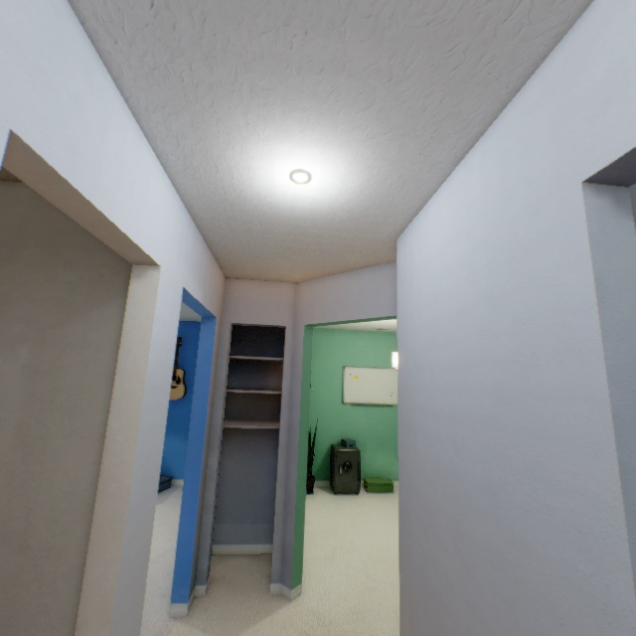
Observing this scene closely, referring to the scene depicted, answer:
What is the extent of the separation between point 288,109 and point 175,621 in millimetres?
3069

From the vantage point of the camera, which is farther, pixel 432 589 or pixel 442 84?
pixel 432 589

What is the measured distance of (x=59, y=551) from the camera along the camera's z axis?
4.15 feet

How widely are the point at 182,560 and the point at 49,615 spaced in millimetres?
1193

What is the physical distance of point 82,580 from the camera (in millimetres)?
1254

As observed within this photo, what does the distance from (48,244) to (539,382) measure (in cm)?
200

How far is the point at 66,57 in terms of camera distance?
766mm

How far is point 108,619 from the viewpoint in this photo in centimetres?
115

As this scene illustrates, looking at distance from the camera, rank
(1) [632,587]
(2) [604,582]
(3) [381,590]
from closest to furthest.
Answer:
(1) [632,587] → (2) [604,582] → (3) [381,590]

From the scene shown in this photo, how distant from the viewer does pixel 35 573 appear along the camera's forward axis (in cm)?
124

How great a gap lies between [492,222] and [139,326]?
141 centimetres

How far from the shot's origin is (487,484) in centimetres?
99

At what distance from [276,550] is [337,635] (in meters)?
0.67

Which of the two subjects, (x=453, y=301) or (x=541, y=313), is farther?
(x=453, y=301)

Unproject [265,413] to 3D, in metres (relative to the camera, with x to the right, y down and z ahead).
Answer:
(-0.53, 0.98, 3.26)

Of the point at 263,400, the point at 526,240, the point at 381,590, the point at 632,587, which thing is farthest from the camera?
the point at 263,400

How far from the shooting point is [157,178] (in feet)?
4.32

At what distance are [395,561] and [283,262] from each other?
2.91 metres

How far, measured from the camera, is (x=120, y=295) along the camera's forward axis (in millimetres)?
1470

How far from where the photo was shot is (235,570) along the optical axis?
273 cm

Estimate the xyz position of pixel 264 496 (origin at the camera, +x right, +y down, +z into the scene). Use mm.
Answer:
(-521, 1747, 3115)

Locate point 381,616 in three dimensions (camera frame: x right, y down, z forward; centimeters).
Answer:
(45, 213, 226)

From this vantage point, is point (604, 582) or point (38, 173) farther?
point (38, 173)
